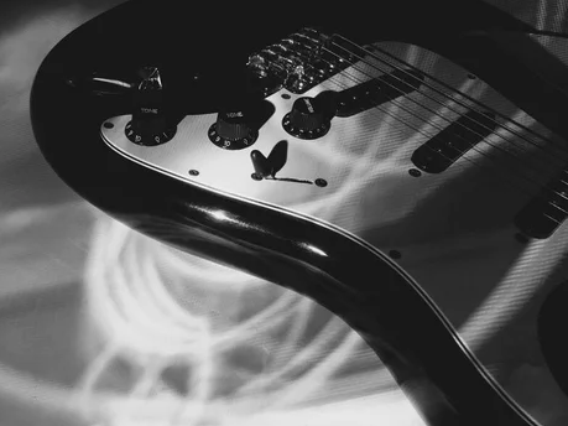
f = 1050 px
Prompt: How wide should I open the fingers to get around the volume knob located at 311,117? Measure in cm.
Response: That'd be about 2.2 cm.

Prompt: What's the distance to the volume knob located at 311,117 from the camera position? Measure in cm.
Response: I'd say 52.0 cm.

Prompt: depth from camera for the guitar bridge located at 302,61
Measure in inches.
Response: The camera is 22.0 in from the guitar bridge located at 302,61.

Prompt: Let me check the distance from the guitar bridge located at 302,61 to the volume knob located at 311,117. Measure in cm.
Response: Estimated: 5.1 cm.

